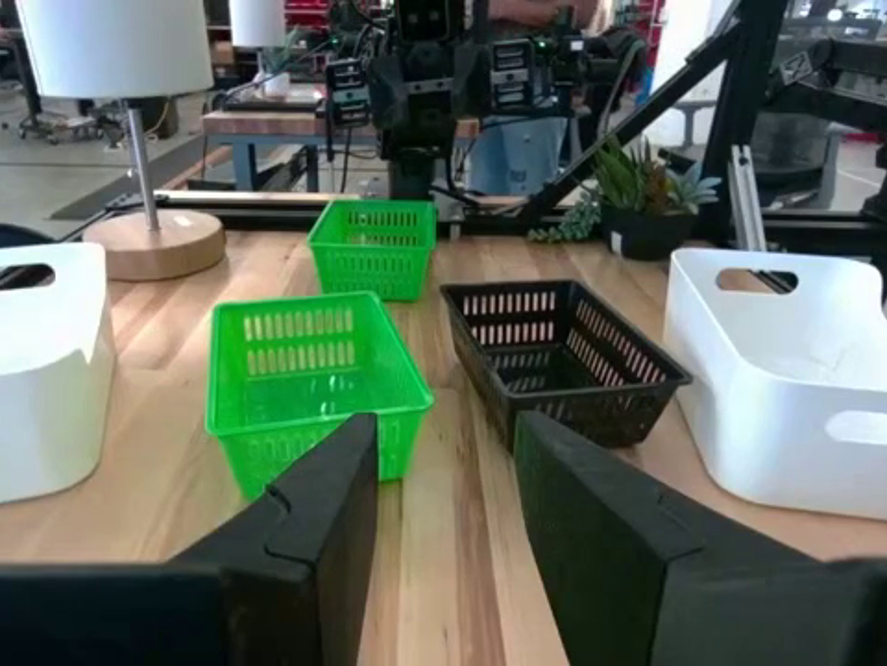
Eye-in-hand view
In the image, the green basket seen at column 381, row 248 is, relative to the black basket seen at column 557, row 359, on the left.
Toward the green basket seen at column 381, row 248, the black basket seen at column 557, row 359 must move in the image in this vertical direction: up.
